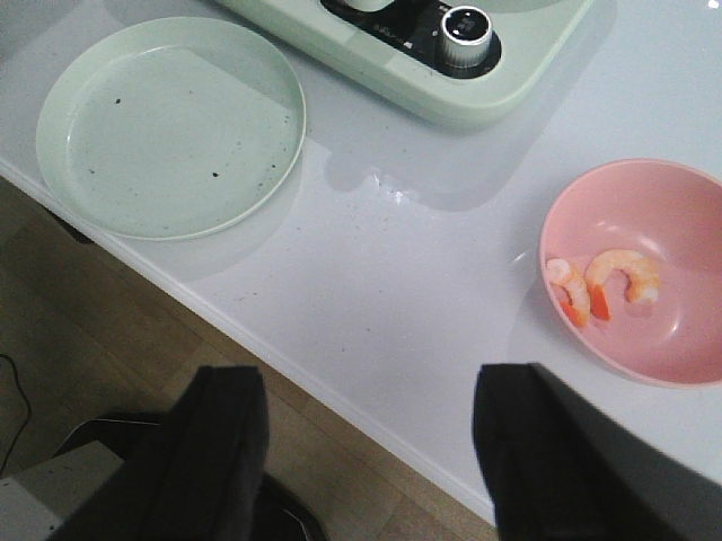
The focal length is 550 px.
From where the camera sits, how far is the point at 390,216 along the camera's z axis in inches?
15.23

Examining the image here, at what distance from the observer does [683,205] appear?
345mm

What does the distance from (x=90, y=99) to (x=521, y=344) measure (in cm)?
35.5

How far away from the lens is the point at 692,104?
1.386 feet

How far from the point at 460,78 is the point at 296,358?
0.676 feet

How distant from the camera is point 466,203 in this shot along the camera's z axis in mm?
391

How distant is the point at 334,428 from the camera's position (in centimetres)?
108.7

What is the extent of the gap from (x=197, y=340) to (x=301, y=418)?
0.27 m

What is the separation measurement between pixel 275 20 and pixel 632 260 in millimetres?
290

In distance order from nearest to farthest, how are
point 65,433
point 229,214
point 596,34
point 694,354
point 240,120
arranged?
point 694,354 < point 229,214 < point 240,120 < point 596,34 < point 65,433

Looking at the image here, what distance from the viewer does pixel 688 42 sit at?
1.457 feet

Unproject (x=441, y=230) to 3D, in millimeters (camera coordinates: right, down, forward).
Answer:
(58, -19, 384)

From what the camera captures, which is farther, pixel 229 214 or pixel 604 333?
pixel 229 214

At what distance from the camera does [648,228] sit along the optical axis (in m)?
0.36

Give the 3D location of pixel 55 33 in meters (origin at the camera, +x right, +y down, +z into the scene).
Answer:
(-0.242, -0.180, 0.450)

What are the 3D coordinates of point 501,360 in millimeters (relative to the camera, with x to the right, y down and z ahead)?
(91, 65, 351)

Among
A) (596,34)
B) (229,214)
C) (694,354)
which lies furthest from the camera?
(596,34)

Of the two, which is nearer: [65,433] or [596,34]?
[596,34]

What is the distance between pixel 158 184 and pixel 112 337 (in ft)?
2.94

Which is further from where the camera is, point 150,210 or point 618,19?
point 618,19

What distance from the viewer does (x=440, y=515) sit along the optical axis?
102.8 cm

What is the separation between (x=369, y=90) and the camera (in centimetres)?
42.4

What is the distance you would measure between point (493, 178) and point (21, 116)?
1.157 ft
